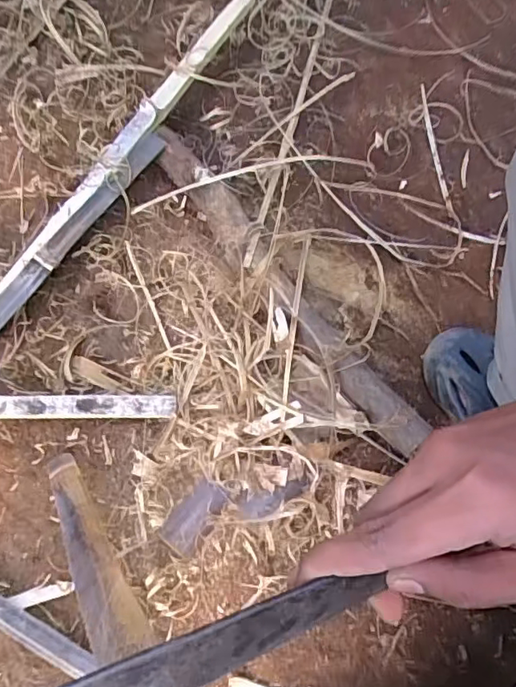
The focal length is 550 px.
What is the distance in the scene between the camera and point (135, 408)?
67.2 cm

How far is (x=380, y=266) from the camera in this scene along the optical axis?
0.738 metres

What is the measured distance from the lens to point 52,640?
0.606 meters

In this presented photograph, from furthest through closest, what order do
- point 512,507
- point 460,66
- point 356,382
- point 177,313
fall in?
point 460,66 → point 177,313 → point 356,382 → point 512,507

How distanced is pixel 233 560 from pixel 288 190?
0.498 meters

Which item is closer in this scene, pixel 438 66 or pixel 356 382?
pixel 356 382

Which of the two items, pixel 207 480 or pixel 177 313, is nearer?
pixel 207 480

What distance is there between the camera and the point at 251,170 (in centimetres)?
74.6

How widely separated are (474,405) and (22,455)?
0.548 meters

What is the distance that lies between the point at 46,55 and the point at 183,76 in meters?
0.240

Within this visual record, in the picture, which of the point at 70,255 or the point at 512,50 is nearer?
the point at 70,255

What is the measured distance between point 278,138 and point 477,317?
377mm

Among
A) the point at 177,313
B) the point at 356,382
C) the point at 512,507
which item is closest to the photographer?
the point at 512,507

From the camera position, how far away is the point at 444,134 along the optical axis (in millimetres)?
812

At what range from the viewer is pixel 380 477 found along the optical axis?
64.8cm

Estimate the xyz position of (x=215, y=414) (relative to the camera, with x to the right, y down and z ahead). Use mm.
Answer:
(-51, 87, 671)

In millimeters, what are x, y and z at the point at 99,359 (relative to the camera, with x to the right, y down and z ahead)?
(-210, 22, 729)

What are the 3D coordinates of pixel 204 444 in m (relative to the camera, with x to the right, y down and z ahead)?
(-0.065, 0.124, 0.671)

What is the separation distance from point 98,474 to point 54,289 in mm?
274

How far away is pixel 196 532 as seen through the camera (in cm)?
63.3

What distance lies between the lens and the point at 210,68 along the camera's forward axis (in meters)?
0.824

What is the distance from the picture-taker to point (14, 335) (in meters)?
0.742

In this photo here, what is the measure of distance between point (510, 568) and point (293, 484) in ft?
1.448
